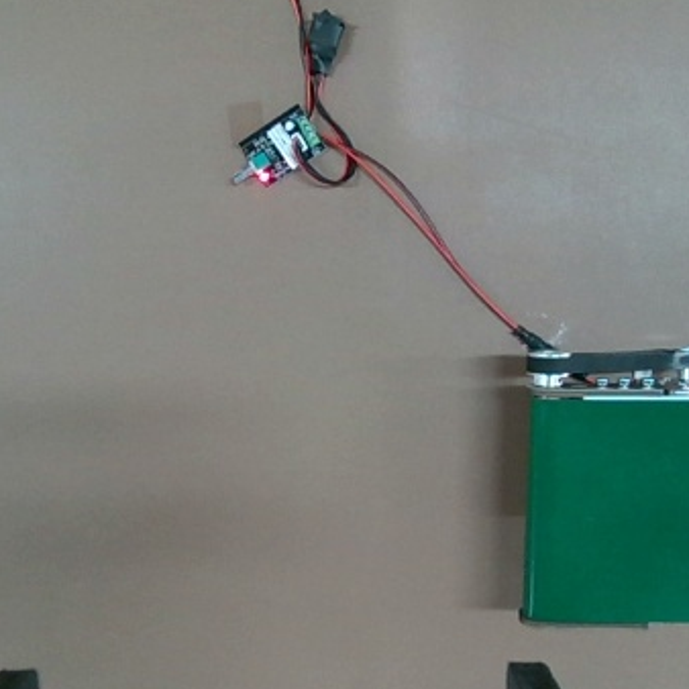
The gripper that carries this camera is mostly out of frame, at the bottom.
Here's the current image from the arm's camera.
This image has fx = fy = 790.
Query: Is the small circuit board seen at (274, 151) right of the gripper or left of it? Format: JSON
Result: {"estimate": "left"}
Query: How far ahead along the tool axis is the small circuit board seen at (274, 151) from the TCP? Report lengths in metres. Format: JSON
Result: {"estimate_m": 0.390}
